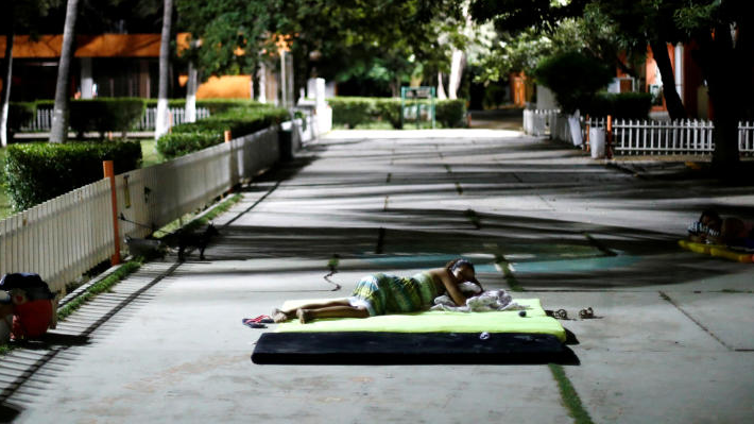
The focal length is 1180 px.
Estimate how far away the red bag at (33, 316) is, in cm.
857.8
